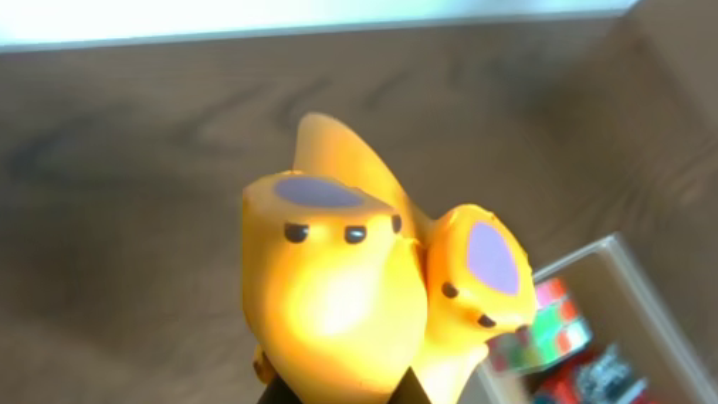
The camera sees the surface at 497,70 at a depth of 62.3 cm.
Relative to the camera, the surface at 17,322 sits at a depth of 26.9 cm.
The camera is separated from the surface at 447,200 by 47.2 cm.
Looking through the camera, the surface at 261,173 is about 39.3 cm away.
Taking the surface at 9,274 as the reference, the surface at 41,61 is farther away by 7.4 cm.
From the lens, the surface at 402,68 is about 54.0 cm away.
The surface at 9,274 and the surface at 261,173 are 19.2 cm apart.
